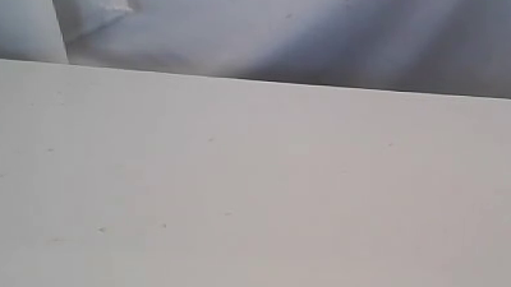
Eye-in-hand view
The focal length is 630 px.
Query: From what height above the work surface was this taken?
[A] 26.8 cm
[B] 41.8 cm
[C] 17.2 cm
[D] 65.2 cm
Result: [A] 26.8 cm
